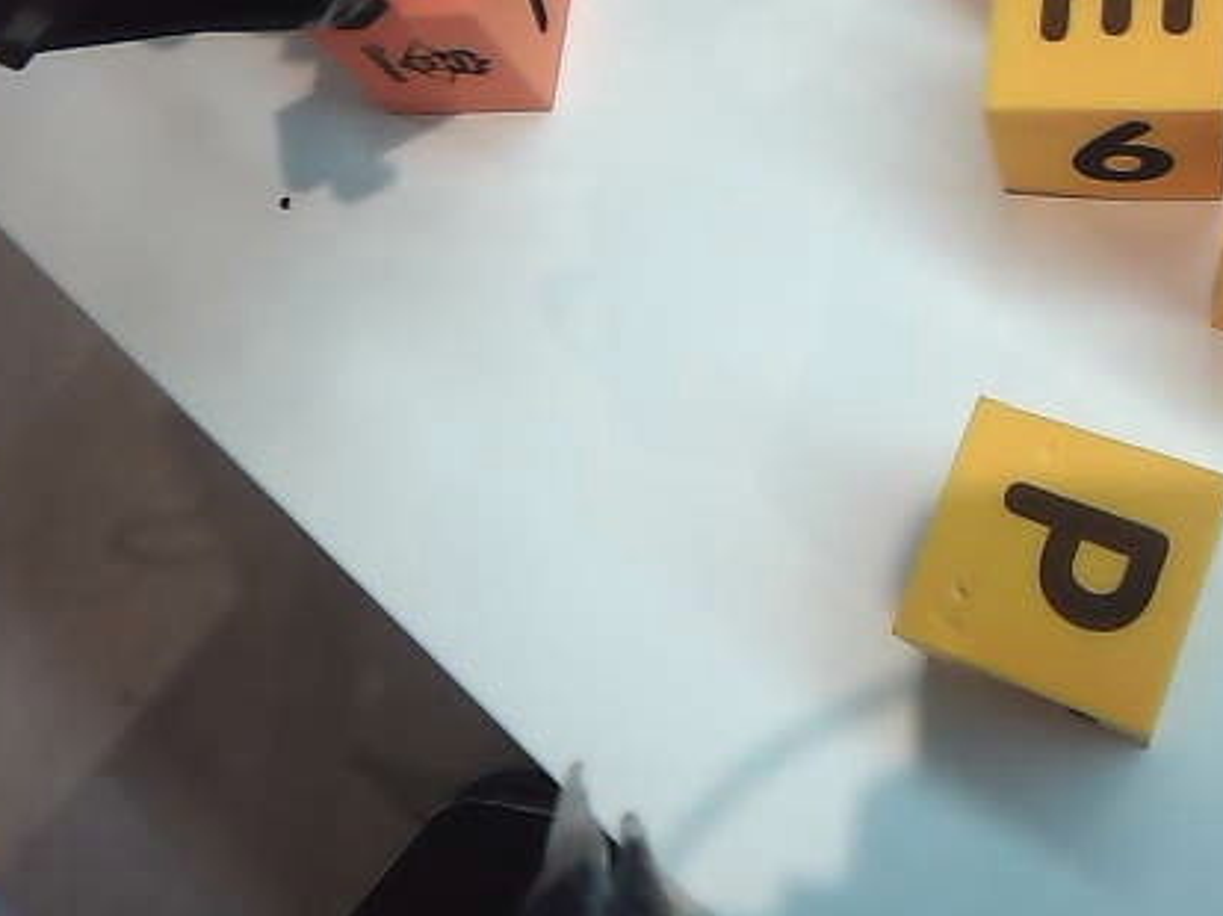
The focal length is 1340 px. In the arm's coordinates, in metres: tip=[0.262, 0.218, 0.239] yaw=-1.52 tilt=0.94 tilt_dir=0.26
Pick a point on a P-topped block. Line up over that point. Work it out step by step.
P-topped block: pixel (1064, 556)
Going straight down, the gripper lands at: (964, 865)
Gap right in the picture ~ 0.027 m
Gap up in the picture ~ 0.055 m
Picture right, in the arm's axes = (cos(yaw), sin(yaw)) = (cos(-1.52), sin(-1.52)) = (0.051, -0.999)
Picture up, in the arm's axes = (-sin(yaw), cos(yaw)) = (0.999, 0.051)
Move = gap right * picture right + gap up * picture up = 0.027 * (0.051, -0.999) + 0.055 * (0.999, 0.051) = (0.056, -0.024) m
Goal = tip + move = (0.262, 0.218) + (0.056, -0.024) = (0.318, 0.194) m
Length of the move = sqrt(0.056**2 + (-0.024)**2) = 0.061 m
Lined up to begin with (within 0.02 m)? 0.061 >= 0.02, so no
